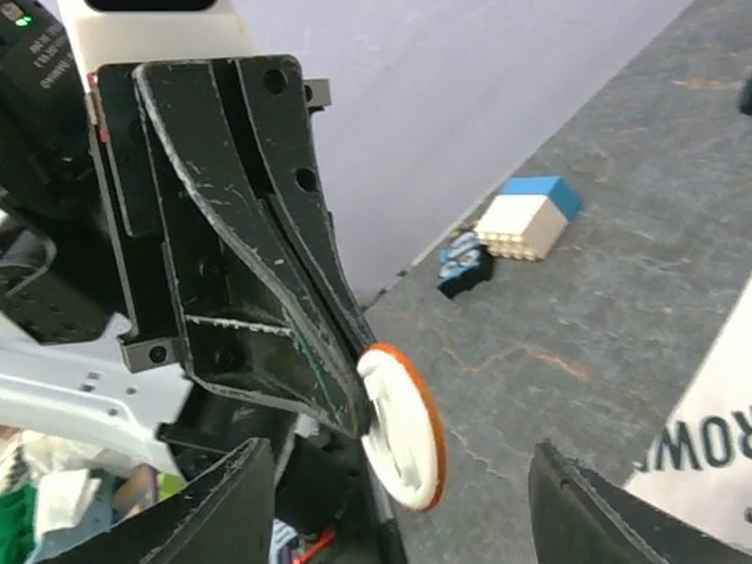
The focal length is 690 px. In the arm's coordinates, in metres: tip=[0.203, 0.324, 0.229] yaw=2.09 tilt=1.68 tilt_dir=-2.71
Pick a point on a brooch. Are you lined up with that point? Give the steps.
Brooch: pixel (398, 424)
Going straight down, the gripper lands at: (432, 475)
Gap right in the image: about -0.006 m
Gap up in the image: about 0.016 m
Image right, in the arm's axes = (cos(yaw), sin(yaw)) = (cos(2.09), sin(2.09)) = (-0.496, 0.868)
Image up, in the arm's axes = (-sin(yaw), cos(yaw)) = (-0.868, -0.496)
Move = gap right * image right + gap up * image up = -0.006 * (-0.496, 0.868) + 0.016 * (-0.868, -0.496) = (-0.011, -0.013) m
Goal = tip + move = (0.203, 0.324) + (-0.011, -0.013) = (0.192, 0.311) m
Distance to move = sqrt((-0.011)^2 + (-0.013)^2) = 0.017 m
Lined up (within 0.02 m)? 0.017 < 0.02, so yes
